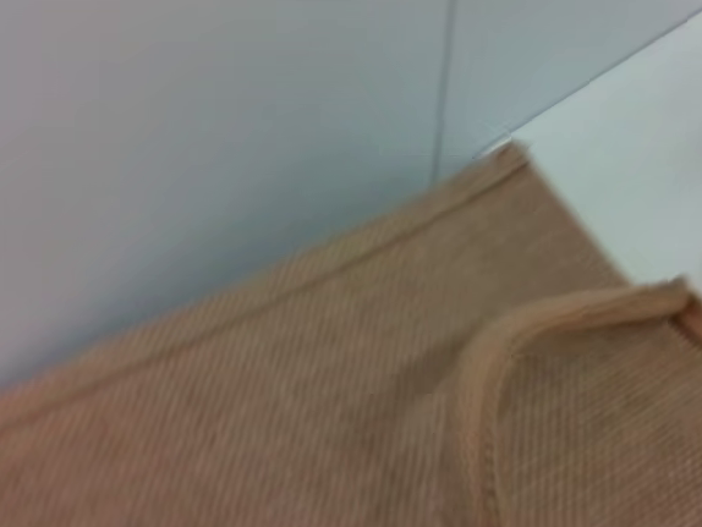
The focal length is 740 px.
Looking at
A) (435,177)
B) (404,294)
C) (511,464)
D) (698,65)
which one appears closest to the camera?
(511,464)

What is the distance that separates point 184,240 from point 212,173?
2.8cm

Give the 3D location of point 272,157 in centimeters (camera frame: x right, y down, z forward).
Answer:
(-3.1, -4.1, 28.9)

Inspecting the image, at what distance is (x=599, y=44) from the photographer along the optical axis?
44.7cm

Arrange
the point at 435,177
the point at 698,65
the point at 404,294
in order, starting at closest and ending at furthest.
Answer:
the point at 404,294 < the point at 435,177 < the point at 698,65

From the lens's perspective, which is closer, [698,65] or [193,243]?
[193,243]

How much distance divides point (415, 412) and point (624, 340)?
0.087 m

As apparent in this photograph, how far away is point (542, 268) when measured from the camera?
0.950 ft

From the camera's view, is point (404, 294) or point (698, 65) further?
point (698, 65)

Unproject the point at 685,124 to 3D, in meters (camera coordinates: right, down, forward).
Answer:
(0.187, -0.078, 0.422)

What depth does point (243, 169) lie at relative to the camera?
0.281 m

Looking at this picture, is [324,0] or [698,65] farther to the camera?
[698,65]

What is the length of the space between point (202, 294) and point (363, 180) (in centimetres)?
9.2

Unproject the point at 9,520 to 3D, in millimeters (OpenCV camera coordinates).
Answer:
(-105, 79, 231)

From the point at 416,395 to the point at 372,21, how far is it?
0.479ft

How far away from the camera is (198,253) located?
0.939 feet

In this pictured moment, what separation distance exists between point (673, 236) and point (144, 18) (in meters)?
0.258

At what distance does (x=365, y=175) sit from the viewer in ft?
1.111

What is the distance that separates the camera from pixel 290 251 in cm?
32.5

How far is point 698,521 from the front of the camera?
23.2cm

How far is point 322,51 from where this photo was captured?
281 millimetres

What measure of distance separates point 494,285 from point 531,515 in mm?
87

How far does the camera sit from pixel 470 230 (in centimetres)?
29.7
